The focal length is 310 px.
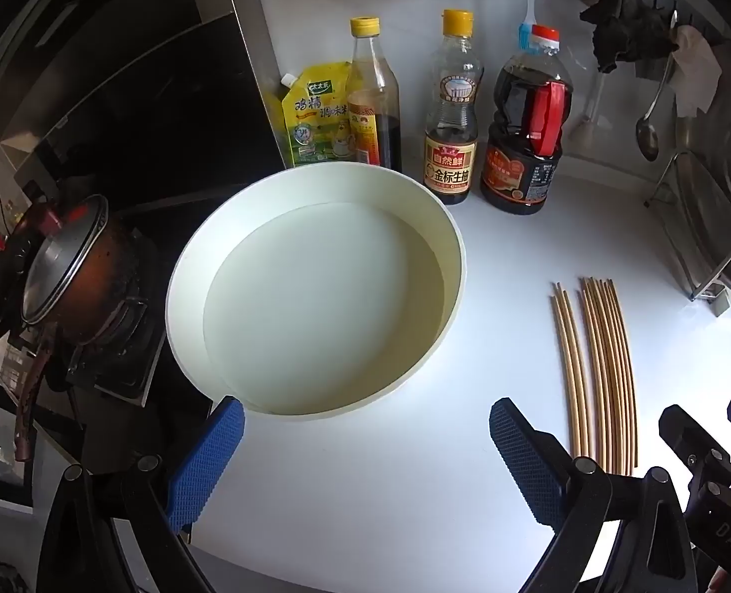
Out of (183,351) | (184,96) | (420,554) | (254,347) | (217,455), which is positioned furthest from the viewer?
(184,96)

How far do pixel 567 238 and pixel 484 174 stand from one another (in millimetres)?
145

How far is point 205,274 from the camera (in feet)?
1.061

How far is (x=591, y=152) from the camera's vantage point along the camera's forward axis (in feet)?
1.251

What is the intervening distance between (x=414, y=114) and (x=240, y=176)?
0.297 meters

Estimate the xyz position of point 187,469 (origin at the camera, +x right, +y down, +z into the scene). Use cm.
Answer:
(-4.7, 4.5, 6.1)

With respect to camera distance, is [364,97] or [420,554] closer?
[420,554]

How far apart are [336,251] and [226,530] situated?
0.318 meters

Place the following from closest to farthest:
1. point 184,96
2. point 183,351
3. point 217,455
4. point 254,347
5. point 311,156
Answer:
point 217,455, point 183,351, point 254,347, point 184,96, point 311,156

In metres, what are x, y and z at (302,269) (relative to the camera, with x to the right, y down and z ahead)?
(-0.069, -0.030, 0.330)

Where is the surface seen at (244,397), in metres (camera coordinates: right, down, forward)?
(-0.112, 0.092, 0.257)

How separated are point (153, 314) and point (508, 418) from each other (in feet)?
1.414

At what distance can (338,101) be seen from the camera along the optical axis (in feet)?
1.286

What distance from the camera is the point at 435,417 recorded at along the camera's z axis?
257 millimetres

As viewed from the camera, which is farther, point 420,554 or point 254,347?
point 254,347

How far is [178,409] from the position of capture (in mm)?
283

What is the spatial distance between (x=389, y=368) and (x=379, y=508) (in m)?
0.126

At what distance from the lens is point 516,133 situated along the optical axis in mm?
294

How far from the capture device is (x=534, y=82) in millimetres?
231

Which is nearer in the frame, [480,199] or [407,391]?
[407,391]

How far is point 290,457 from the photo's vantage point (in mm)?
247

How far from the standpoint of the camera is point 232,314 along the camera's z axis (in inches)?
12.12
